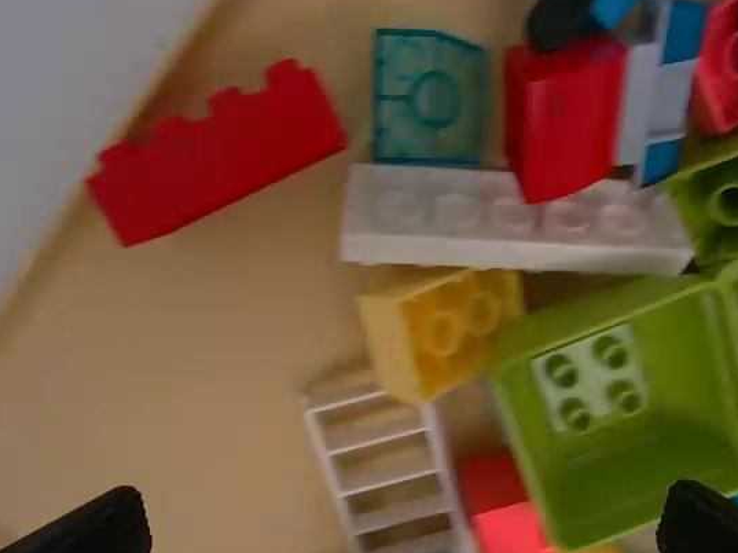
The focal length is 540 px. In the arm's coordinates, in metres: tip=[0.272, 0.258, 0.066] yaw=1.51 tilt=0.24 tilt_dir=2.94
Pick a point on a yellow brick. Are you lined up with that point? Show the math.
Yellow brick: pixel (432, 334)
Spot straight below the gripper: (398, 393)
Gap right in the image ~ 0.009 m
Gap up in the image ~ 0.018 m
Image right, in the arm's axes = (cos(yaw), sin(yaw)) = (cos(1.51), sin(1.51)) = (0.061, 0.998)
Image up, in the arm's axes = (-sin(yaw), cos(yaw)) = (-0.998, 0.061)
Move = gap right * image right + gap up * image up = 0.009 * (0.061, 0.998) + 0.018 * (-0.998, 0.061) = (-0.017, 0.010) m
Target = tip + move = (0.272, 0.258) + (-0.017, 0.010) = (0.255, 0.268) m
Length of the move = sqrt((-0.017)**2 + 0.010**2) = 0.01972 m
Lined up (within 0.02 m)? 0.01972 < 0.02, so yes
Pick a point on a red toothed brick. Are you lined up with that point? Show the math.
Red toothed brick: pixel (220, 157)
Spot straight below the gripper: (398, 393)
Gap right in the image ~ -0.044 m
Gap up in the image ~ 0.065 m
Image right, in the arm's axes = (cos(yaw), sin(yaw)) = (cos(1.51), sin(1.51)) = (0.061, 0.998)
Image up, in the arm's axes = (-sin(yaw), cos(yaw)) = (-0.998, 0.061)
Move = gap right * image right + gap up * image up = -0.044 * (0.061, 0.998) + 0.065 * (-0.998, 0.061) = (-0.068, -0.040) m
Target = tip + move = (0.272, 0.258) + (-0.068, -0.040) = (0.204, 0.218) m
Length of the move = sqrt((-0.068)**2 + (-0.040)**2) = 0.079 m
Lined up (within 0.02 m)? 0.079 >= 0.02, so no
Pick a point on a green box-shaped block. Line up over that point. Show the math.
Green box-shaped block: pixel (638, 410)
Spot straight below the gripper: (398, 393)
Gap right in the image ~ 0.075 m
Gap up in the image ~ -0.009 m
Image right, in the arm's axes = (cos(yaw), sin(yaw)) = (cos(1.51), sin(1.51)) = (0.061, 0.998)
Image up, in the arm's axes = (-sin(yaw), cos(yaw)) = (-0.998, 0.061)
Move = gap right * image right + gap up * image up = 0.075 * (0.061, 0.998) + (-0.009) * (-0.998, 0.061) = (0.014, 0.074) m
Target = tip + move = (0.272, 0.258) + (0.014, 0.074) = (0.286, 0.332) m
Length of the move = sqrt(0.014**2 + 0.074**2) = 0.075 m
Already lined up (within 0.02 m)? 0.075 >= 0.02, so no
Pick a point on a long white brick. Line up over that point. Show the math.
Long white brick: pixel (516, 222)
Spot straight below the gripper: (398, 393)
Gap right in the image ~ 0.033 m
Gap up in the image ~ 0.049 m
Image right, in the arm's axes = (cos(yaw), sin(yaw)) = (cos(1.51), sin(1.51)) = (0.061, 0.998)
Image up, in the arm's axes = (-sin(yaw), cos(yaw)) = (-0.998, 0.061)
Move = gap right * image right + gap up * image up = 0.033 * (0.061, 0.998) + 0.049 * (-0.998, 0.061) = (-0.047, 0.036) m
Target = tip + move = (0.272, 0.258) + (-0.047, 0.036) = (0.225, 0.294) m
Length of the move = sqrt((-0.047)**2 + 0.036**2) = 0.059 m
Already lined up (within 0.02 m)? 0.059 >= 0.02, so no
